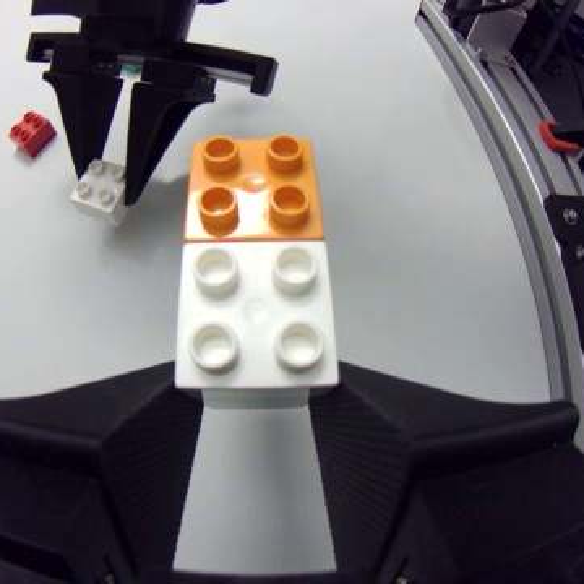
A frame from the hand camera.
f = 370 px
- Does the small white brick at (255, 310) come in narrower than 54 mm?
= yes
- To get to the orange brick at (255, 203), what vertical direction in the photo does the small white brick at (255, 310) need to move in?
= up
